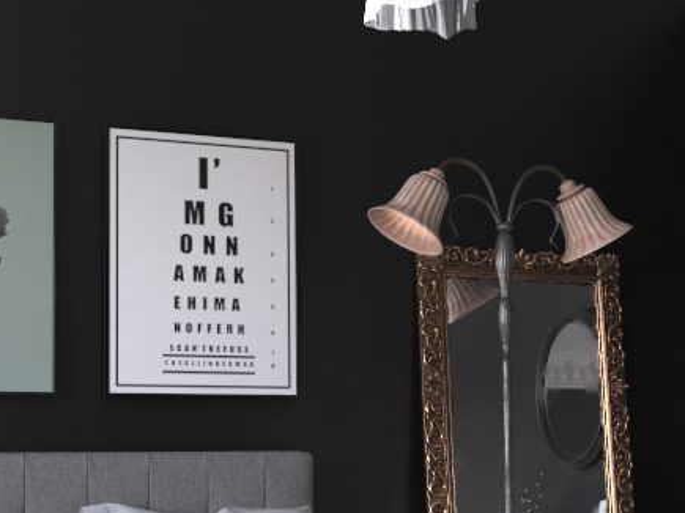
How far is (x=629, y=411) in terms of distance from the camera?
6.28 meters

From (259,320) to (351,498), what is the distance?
0.84 metres

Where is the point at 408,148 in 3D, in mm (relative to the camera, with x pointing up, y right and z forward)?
(464, 290, 6124)

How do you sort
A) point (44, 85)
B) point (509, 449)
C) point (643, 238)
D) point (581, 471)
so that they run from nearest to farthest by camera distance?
1. point (509, 449)
2. point (44, 85)
3. point (581, 471)
4. point (643, 238)

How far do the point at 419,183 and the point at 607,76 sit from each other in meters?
1.62

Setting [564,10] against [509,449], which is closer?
[509,449]

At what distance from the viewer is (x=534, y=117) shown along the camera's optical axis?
6.35 meters

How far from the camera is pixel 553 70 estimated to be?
21.0 ft

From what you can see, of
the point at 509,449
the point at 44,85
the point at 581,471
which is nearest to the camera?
the point at 509,449

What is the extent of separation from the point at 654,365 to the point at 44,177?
282 cm

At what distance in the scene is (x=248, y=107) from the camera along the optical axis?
5.92 m

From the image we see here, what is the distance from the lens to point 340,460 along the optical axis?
229 inches

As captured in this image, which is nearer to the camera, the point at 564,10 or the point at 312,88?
the point at 312,88

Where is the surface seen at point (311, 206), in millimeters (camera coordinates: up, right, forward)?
(205, -129, 5940)

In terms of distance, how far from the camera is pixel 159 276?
18.5 feet

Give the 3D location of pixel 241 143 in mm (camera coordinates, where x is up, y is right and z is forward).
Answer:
(455, -408, 5831)

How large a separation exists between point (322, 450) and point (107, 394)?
916 millimetres

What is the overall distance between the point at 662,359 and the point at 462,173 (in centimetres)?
128

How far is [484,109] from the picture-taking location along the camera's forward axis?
627 cm

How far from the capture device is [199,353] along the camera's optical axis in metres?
5.63

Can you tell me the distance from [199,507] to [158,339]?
0.69 m

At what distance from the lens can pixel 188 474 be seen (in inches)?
214

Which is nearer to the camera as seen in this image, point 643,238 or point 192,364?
point 192,364
